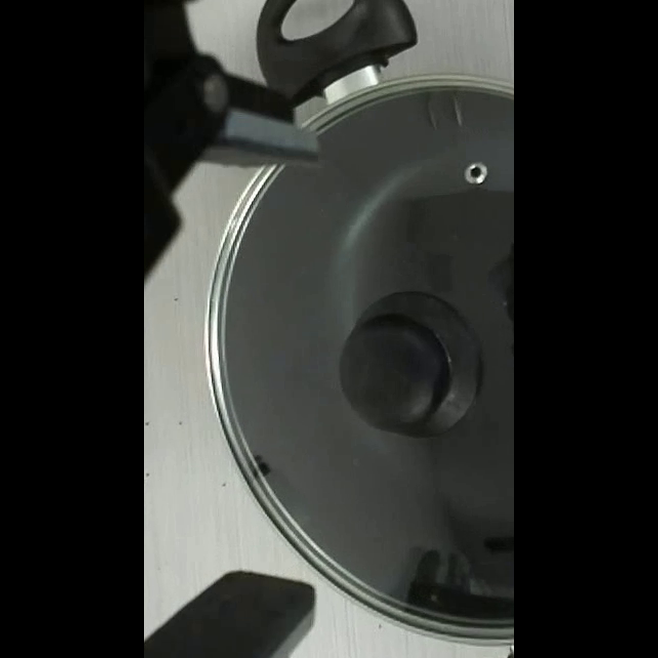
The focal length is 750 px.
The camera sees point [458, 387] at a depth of 12 in.
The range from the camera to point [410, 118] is 15 in.
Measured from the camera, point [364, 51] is 14 in away.
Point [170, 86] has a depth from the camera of 4 in.
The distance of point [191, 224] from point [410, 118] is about 9 in.
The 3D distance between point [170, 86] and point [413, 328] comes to 8 in.
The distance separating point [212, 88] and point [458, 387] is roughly 8 in.
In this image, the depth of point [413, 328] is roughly 12 in.
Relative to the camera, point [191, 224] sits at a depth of 21 in.
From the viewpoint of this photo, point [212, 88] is 4 in away.
